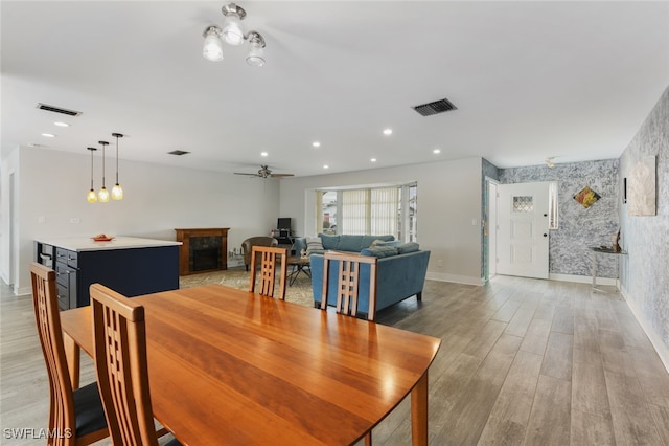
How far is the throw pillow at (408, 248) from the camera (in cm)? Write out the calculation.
Opposite edges: (397, 250), (419, 245)
Physical span: about 32.7 cm
Span in the image = sqrt((419 - 397)^2 + (250 - 245)^2) = 23 px
Focal length: about 310 px
Depth = focal length * physical span / span in the image = 310 * 32.7 / 23 = 440.7 cm
